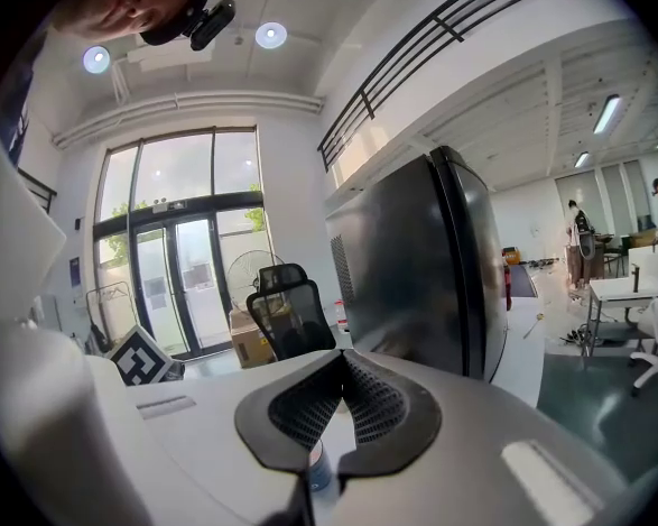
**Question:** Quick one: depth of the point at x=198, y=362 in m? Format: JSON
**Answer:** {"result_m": 2.2}

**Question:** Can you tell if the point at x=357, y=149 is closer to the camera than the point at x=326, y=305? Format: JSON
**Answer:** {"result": true}

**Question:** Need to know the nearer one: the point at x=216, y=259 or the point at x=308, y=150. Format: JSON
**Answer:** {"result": "point at x=216, y=259"}

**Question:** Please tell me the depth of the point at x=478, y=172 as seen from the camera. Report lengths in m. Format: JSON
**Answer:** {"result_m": 2.7}

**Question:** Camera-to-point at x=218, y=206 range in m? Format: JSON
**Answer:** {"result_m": 2.7}

